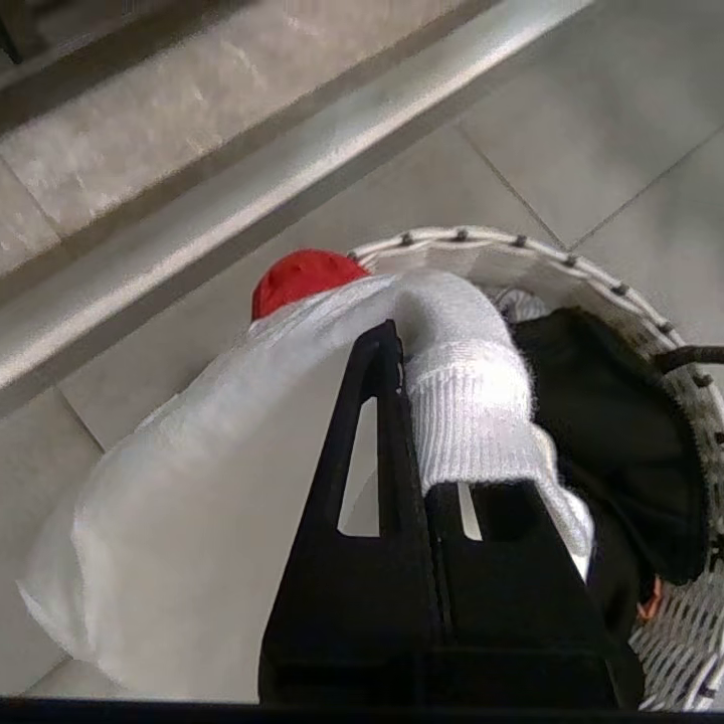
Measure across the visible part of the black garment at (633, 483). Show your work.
Physical size ≈ 19.8 cm
Endpoints: (571, 309), (669, 581)
Size in pixels = √((669 − 571)² + (581 − 309)²) = 289 px
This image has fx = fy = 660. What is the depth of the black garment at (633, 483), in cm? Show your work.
Depth = focal length × physical size / size in pixels = 660 × 19.8 / 289 = 45.2 cm
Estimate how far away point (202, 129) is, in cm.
50.5
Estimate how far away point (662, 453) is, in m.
0.429
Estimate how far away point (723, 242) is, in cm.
89.5
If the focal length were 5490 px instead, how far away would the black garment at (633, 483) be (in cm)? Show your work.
Depth = focal length × physical size / size in pixels = 5490 × 19.8 / 289 = 376.1 cm
